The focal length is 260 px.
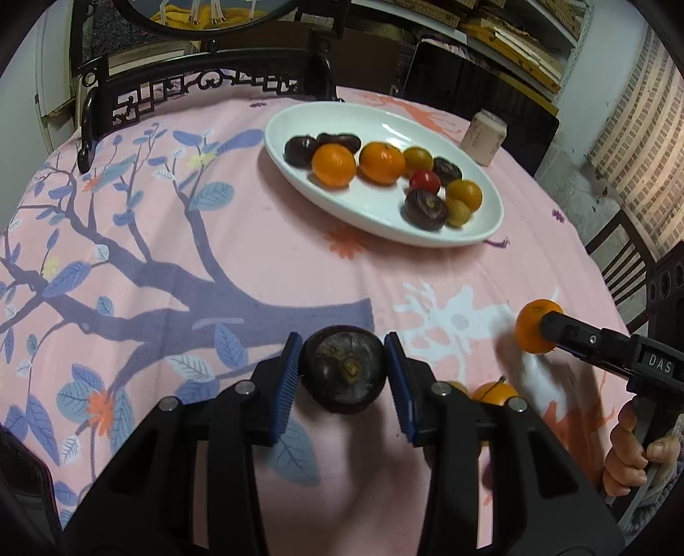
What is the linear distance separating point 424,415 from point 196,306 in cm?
12.8

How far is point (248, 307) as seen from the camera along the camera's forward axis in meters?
0.144

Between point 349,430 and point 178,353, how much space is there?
98mm

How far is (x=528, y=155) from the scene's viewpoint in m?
1.117

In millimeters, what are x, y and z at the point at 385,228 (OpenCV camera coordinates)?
(28, -27, 166)

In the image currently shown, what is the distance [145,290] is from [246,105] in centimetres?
32.1

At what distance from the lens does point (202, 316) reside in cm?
13.0

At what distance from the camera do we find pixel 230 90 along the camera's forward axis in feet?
0.994

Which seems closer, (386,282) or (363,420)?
(363,420)

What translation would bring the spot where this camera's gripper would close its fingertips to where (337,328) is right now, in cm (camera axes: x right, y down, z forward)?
(-0.2, -0.9, -1.5)

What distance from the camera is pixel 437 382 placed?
7.8 cm

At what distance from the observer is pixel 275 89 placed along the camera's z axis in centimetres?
33.4

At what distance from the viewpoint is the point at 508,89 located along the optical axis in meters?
1.049

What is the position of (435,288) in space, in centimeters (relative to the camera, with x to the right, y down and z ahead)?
(7.0, 1.3, 18.8)

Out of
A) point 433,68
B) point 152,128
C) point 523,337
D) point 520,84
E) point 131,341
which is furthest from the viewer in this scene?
point 433,68

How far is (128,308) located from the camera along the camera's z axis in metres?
0.120

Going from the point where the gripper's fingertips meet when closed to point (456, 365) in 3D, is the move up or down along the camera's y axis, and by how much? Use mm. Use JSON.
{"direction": "down", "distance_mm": 27}

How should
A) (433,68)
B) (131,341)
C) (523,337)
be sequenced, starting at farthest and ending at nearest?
1. (433,68)
2. (523,337)
3. (131,341)

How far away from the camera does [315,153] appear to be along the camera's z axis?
200mm

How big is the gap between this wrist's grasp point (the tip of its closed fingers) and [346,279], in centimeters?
5.2

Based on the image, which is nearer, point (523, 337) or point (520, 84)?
point (523, 337)

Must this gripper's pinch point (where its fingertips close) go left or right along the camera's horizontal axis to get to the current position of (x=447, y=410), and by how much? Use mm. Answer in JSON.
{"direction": "right", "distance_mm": 31}

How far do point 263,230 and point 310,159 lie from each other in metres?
0.082

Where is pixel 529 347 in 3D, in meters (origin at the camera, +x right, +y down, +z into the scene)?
(0.131, 0.053, 0.144)

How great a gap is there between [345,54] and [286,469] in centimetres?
118.5

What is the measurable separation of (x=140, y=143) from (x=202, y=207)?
17.5cm
